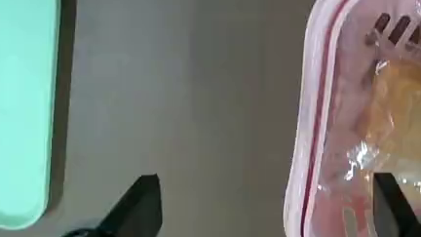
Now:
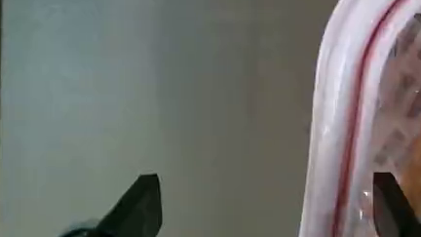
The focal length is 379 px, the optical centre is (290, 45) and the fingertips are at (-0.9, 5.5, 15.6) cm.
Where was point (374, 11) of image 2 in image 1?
[332, 8]
